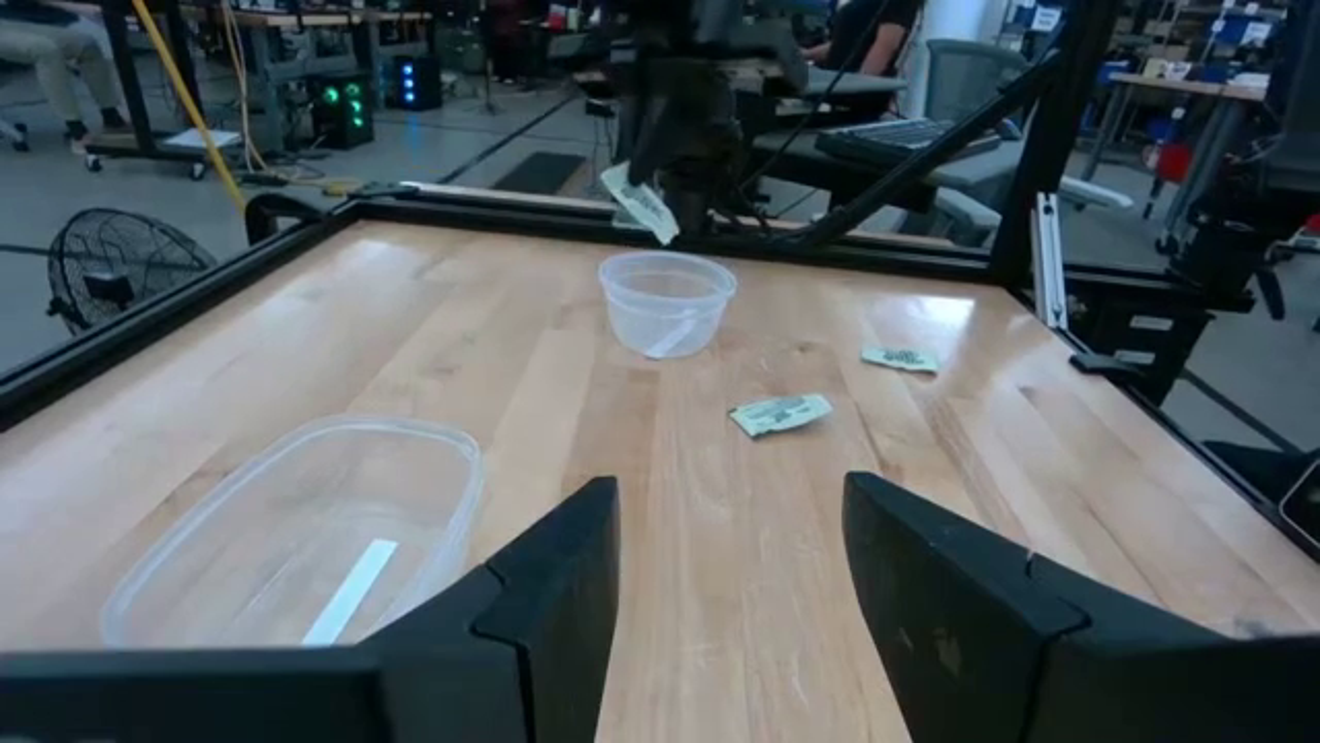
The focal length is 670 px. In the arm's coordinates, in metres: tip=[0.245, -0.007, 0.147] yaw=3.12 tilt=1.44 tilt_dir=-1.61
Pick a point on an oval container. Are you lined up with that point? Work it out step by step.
Oval container: at (310, 539)
Spot straight below the gripper: below the picture
Error right in the picture ≈ -0.163 m
Error up in the picture ≈ 0.155 m
Picture right, in the arm's axes = (cos(yaw), sin(yaw)) = (cos(3.12), sin(3.12)) = (-1.000, 0.022)
Picture up, in the arm's axes = (-sin(yaw), cos(yaw)) = (-0.022, -1.000)
Move = error right × picture right + error up × picture up = -0.163 × (-1.000, 0.022) + 0.155 × (-0.022, -1.000) = (0.160, -0.159) m
Target = tip + move = (0.245, -0.007) + (0.160, -0.159) = (0.405, -0.166) m
Distance to move = √(0.160² + (-0.159)²) = 0.226 m
Lined up (within 0.02 m)? 0.226 ≥ 0.02, so no
